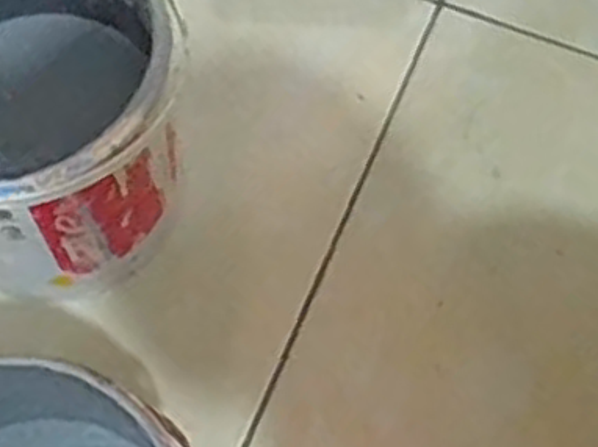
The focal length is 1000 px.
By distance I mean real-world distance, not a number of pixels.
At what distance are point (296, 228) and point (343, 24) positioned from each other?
0.519ft

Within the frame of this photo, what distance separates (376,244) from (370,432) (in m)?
0.12

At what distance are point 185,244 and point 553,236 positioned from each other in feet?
0.78

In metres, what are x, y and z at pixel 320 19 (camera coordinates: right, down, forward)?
(0.015, -0.148, 0.724)

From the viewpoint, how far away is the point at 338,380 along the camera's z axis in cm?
64.4

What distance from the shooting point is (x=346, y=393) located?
2.104 ft

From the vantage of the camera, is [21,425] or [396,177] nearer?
[21,425]

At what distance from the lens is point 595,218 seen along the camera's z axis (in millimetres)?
679

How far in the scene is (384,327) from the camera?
2.148ft

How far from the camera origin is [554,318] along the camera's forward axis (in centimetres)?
65.7

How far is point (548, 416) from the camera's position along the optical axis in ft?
2.09

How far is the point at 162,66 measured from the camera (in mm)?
505

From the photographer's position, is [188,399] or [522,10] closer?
[188,399]

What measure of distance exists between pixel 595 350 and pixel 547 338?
0.03 meters

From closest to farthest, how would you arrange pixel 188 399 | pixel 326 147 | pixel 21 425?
1. pixel 21 425
2. pixel 188 399
3. pixel 326 147

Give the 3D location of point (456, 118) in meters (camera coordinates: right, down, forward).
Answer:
(0.108, -0.073, 0.701)

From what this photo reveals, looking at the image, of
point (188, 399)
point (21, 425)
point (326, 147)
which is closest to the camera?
point (21, 425)

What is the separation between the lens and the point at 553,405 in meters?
0.64

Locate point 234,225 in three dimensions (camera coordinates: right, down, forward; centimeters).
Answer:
(-4.4, 0.2, 67.4)

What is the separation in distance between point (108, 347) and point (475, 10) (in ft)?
1.16

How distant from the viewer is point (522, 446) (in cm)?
63.1

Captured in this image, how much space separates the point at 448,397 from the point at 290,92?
0.23 metres

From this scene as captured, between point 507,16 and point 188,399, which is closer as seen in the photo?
point 188,399
